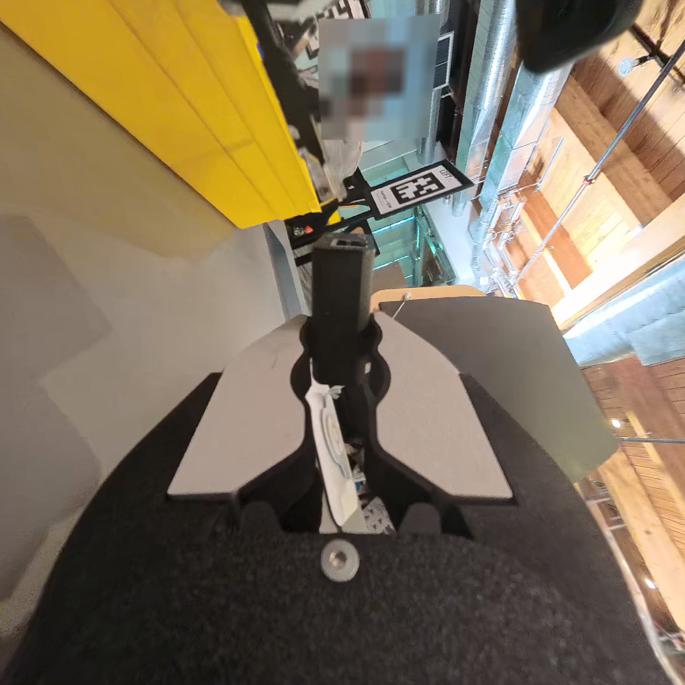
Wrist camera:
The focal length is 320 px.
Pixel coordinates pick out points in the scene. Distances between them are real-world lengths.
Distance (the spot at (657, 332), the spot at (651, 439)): 1.39m.
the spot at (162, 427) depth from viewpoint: 0.08m.
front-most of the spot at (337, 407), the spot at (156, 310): The spot at (156, 310).
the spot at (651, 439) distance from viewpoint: 2.89m.
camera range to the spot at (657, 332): 2.14m.
